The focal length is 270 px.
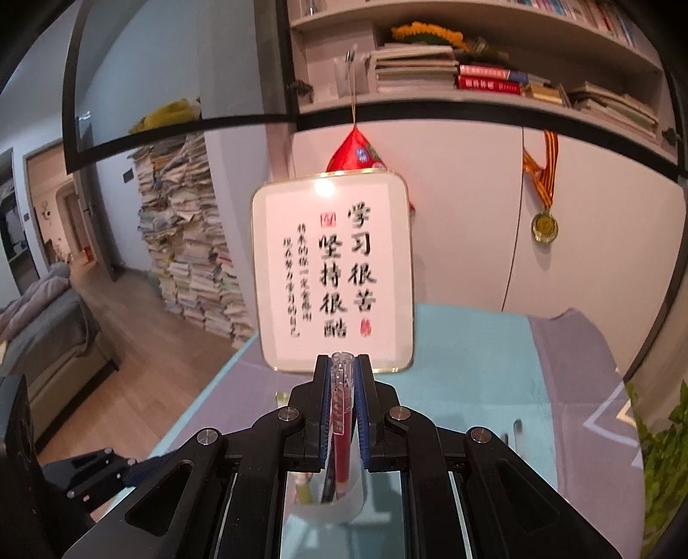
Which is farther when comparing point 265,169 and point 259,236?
point 265,169

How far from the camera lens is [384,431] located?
7.4 cm

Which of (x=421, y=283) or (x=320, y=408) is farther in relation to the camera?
(x=421, y=283)

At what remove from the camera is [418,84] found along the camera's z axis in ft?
1.415

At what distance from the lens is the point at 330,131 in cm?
51.2

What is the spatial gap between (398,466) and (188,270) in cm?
131.2

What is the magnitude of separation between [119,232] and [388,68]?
119.19 inches

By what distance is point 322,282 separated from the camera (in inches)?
12.26

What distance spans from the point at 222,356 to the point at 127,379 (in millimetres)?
592

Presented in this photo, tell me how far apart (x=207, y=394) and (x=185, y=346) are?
1.113 m

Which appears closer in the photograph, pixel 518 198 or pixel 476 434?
pixel 476 434

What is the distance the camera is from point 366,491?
0.193 meters

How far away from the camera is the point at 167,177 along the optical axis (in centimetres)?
85.3

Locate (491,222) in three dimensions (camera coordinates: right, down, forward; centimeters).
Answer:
(31.3, -15.0, 47.9)

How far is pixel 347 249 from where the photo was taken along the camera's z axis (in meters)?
0.303

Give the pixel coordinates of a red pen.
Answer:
(343, 434)

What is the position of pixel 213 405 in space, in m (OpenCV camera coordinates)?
(-0.162, 0.141, 0.288)

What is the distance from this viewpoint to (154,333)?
1313mm
